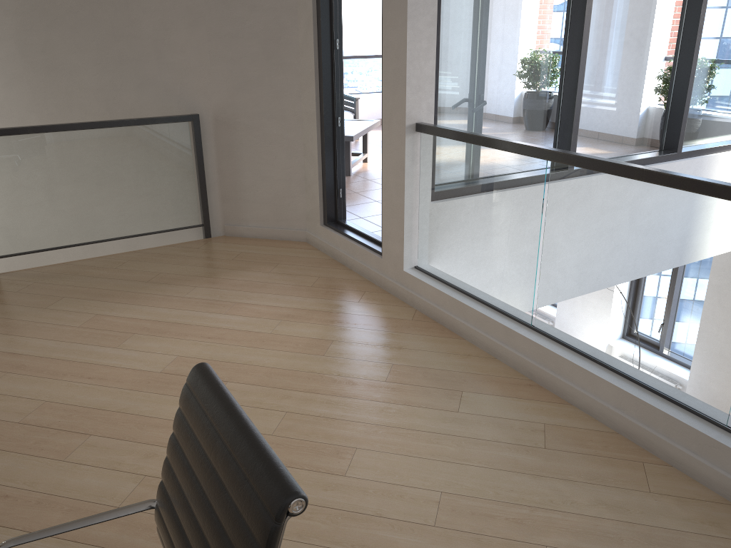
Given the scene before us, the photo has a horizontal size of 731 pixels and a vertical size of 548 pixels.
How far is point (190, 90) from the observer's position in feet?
16.2

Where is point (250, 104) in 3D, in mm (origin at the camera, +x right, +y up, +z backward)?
(-877, 1298, -4847)

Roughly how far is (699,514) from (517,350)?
112 cm

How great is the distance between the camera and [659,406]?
252 centimetres

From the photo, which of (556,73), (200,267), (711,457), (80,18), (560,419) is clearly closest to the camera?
(711,457)

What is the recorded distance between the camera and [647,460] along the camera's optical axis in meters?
2.52

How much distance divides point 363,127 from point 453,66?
3310mm

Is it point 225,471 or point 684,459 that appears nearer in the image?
point 225,471

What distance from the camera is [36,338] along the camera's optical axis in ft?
11.7

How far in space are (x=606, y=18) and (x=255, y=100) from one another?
2.59m

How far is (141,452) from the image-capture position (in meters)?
2.59

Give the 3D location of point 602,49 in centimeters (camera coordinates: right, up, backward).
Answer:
(168, 159, -448)

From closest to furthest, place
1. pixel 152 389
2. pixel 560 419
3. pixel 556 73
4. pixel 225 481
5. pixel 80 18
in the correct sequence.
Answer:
pixel 225 481
pixel 560 419
pixel 152 389
pixel 556 73
pixel 80 18

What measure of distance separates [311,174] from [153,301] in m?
1.55

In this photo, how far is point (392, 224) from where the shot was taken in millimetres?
3955

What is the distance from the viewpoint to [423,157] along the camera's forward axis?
370 cm

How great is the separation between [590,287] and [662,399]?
21.7 inches

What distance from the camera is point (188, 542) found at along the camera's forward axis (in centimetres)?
116

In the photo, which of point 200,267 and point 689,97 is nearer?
point 200,267

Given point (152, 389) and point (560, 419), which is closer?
point (560, 419)

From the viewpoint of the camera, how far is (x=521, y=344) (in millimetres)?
3132

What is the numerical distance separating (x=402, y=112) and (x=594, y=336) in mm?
1654

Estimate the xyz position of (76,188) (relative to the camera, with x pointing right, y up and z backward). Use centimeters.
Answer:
(-211, 62, -463)
